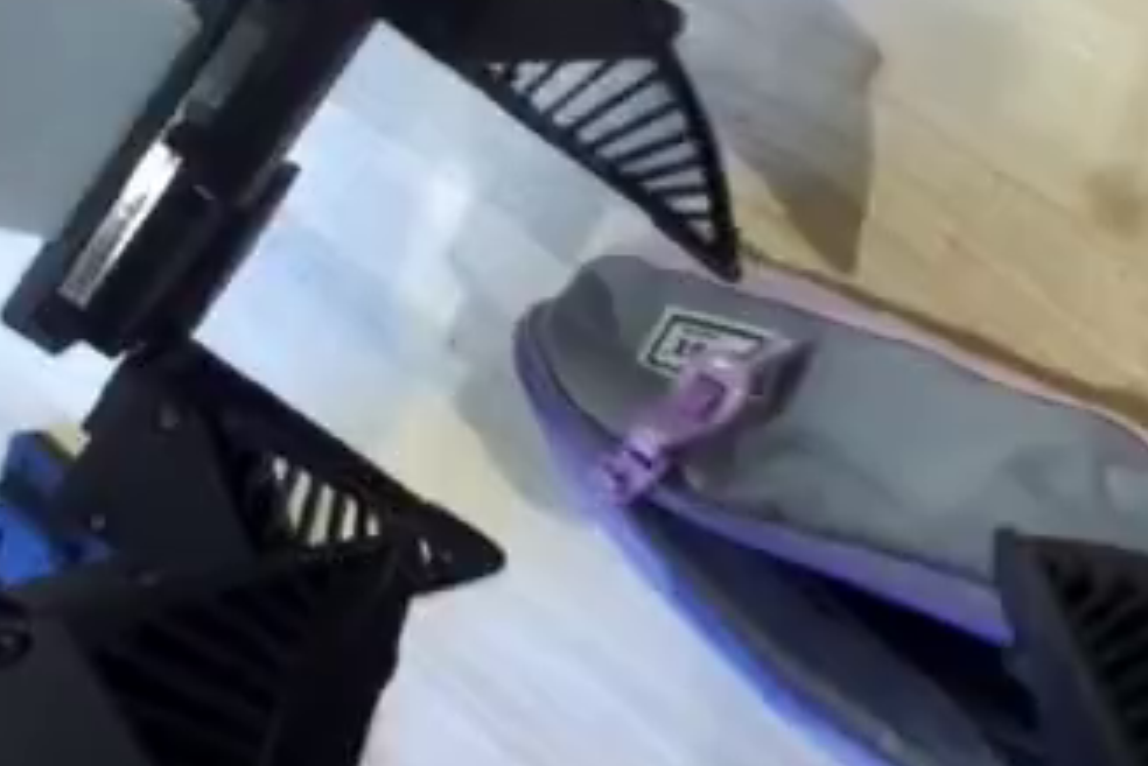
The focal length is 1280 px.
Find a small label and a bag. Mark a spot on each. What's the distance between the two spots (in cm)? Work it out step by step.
Small label: pixel (691, 330), depth ≈ 33.3 cm
Bag: pixel (806, 452), depth ≈ 30.5 cm
Gap across the image ≈ 4.2 cm
Depth gap = 33.3 - 30.5 = 2.8 cm
Total distance = √(gap across the image² + depth gap²) = √(4.2² + 2.8²) = 5.0 cm
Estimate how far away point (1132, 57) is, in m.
0.323
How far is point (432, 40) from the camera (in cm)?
26.5
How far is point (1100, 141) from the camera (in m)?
0.329
